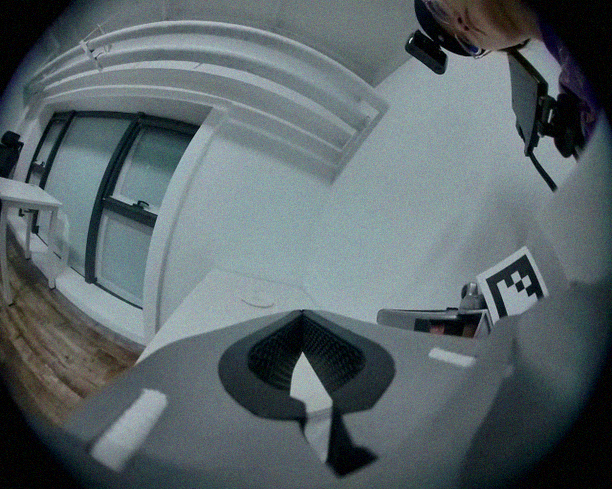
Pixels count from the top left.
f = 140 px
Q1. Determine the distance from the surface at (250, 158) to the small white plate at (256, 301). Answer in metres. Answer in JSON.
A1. {"result_m": 0.886}

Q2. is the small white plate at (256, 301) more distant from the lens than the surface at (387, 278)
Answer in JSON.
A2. {"result": true}

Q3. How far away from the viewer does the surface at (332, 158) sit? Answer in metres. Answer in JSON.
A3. {"result_m": 1.080}

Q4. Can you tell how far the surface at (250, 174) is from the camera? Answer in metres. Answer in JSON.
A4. {"result_m": 0.865}

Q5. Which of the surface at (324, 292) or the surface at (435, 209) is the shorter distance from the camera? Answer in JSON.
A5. {"result": "surface at (435, 209)"}

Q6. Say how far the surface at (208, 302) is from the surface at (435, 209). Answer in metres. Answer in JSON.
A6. {"result_m": 0.812}

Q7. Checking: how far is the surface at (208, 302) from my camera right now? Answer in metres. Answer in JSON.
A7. {"result_m": 0.421}

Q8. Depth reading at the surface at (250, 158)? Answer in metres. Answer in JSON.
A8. {"result_m": 0.856}

